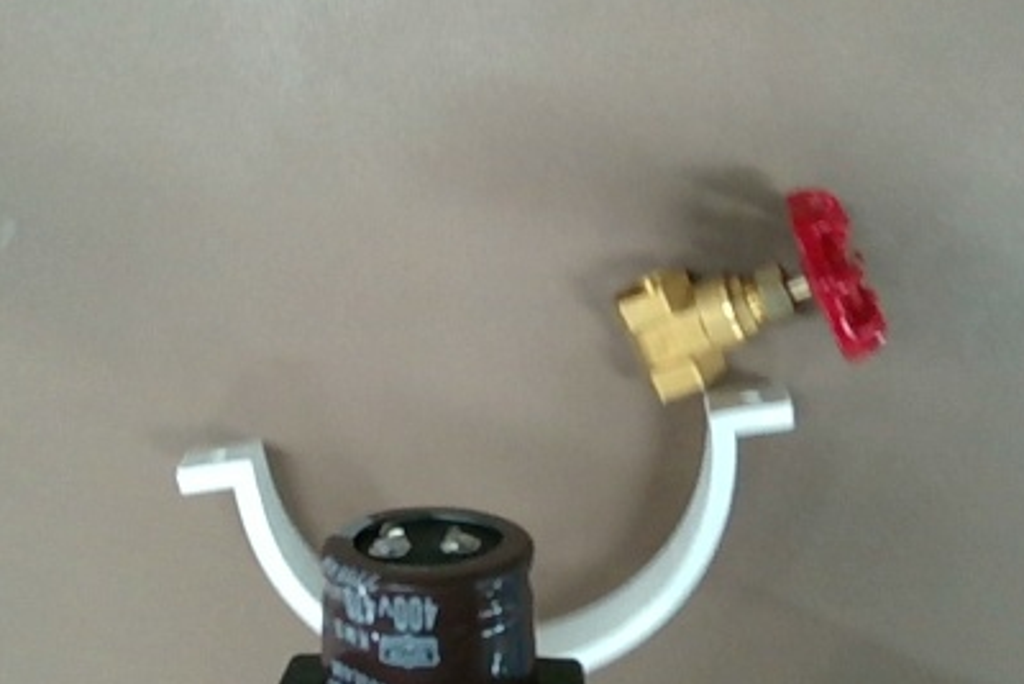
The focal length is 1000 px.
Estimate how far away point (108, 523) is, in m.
0.355
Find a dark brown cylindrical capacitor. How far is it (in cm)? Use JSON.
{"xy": [426, 603], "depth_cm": 13.0}
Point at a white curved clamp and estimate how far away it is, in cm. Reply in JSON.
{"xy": [608, 628], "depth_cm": 33.2}
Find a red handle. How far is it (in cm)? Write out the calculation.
Location: (820, 219)
Endpoints: (806, 190), (865, 354)
Size in the image = sqrt((865 - 806)^2 + (354 - 190)^2) = 174 px
True size: about 4.9 cm
Distance from the camera = focal length * true size / size in the image = 1000 * 4.9 / 174 = 28.2 cm
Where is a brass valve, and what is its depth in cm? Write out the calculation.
Location: (687, 321)
Endpoints: (635, 343), (859, 264)
Size in the image = sqrt((859 - 635)^2 + (343 - 264)^2) = 238 px
True size: about 6.8 cm
Distance from the camera = focal length * true size / size in the image = 1000 * 6.8 / 238 = 28.6 cm
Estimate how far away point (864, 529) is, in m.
0.336
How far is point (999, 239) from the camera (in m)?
0.307
